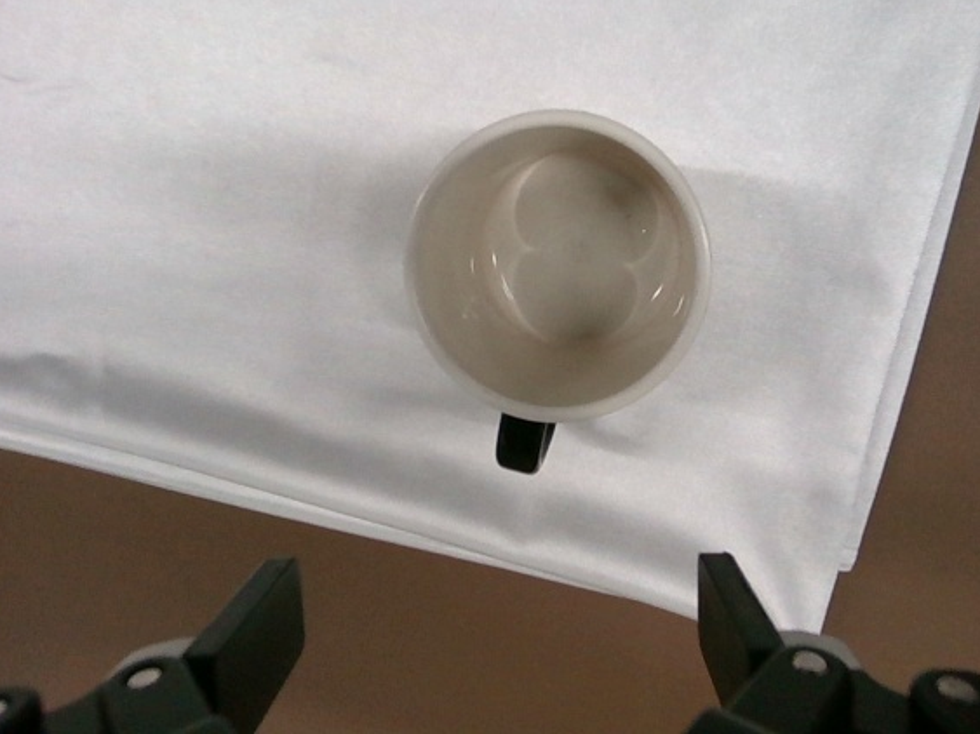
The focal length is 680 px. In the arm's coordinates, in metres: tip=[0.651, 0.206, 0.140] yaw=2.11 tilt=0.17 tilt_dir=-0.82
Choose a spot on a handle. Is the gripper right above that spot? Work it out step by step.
Handle: pixel (526, 442)
Where the gripper would land: (554, 443)
Gap right in the picture: about -0.010 m
Gap up in the picture: about 0.003 m
Picture right, in the arm's axes = (cos(yaw), sin(yaw)) = (cos(2.11), sin(2.11)) = (-0.513, 0.858)
Picture up, in the arm's axes = (-sin(yaw), cos(yaw)) = (-0.858, -0.513)
Move = gap right * picture right + gap up * picture up = -0.010 * (-0.513, 0.858) + 0.003 * (-0.858, -0.513) = (0.003, -0.010) m
Target = tip + move = (0.651, 0.206) + (0.003, -0.010) = (0.654, 0.196) m
Distance to move = sqrt(0.003^2 + (-0.010)^2) = 0.010 m
Lined up (within 0.02 m)? 0.010 < 0.02, so yes
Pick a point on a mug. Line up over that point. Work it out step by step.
Mug: pixel (559, 265)
Where the gripper would land: (554, 443)
Gap right in the picture: about -0.004 m
Gap up in the picture: about 0.063 m
Picture right, in the arm's axes = (cos(yaw), sin(yaw)) = (cos(2.11), sin(2.11)) = (-0.513, 0.858)
Picture up, in the arm's axes = (-sin(yaw), cos(yaw)) = (-0.858, -0.513)
Move = gap right * picture right + gap up * picture up = -0.004 * (-0.513, 0.858) + 0.063 * (-0.858, -0.513) = (-0.052, -0.036) m
Target = tip + move = (0.651, 0.206) + (-0.052, -0.036) = (0.599, 0.170) m
Distance to move = sqrt((-0.052)^2 + (-0.036)^2) = 0.063 m
Lined up before moving (within 0.02 m)? 0.063 >= 0.02, so no
